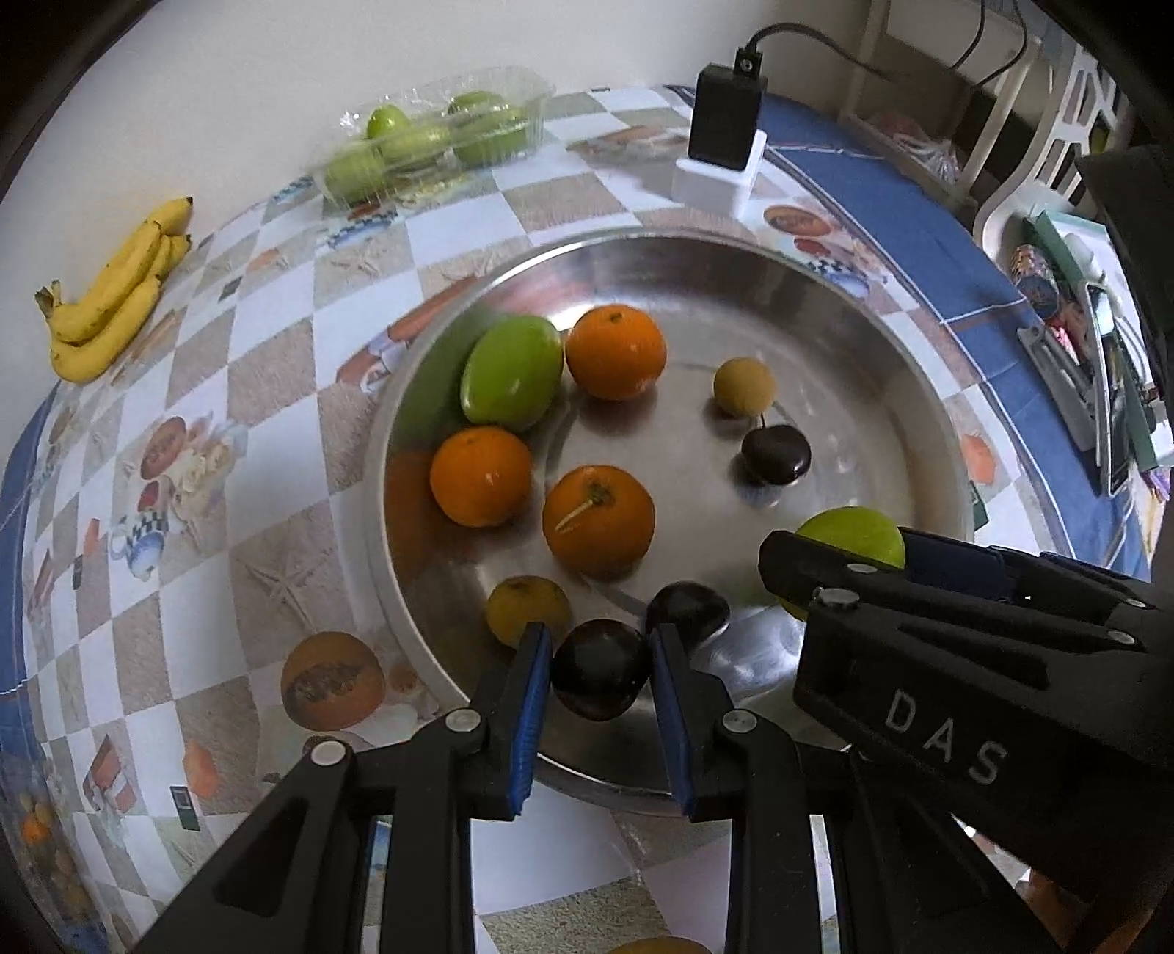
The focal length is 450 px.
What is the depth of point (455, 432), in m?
0.167
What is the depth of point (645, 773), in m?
0.117
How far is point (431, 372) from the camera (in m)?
0.157
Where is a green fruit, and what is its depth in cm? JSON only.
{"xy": [511, 376], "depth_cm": 15.4}
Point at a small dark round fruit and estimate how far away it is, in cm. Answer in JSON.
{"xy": [601, 667], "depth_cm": 10.7}
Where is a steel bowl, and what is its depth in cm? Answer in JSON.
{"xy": [874, 422], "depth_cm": 17.4}
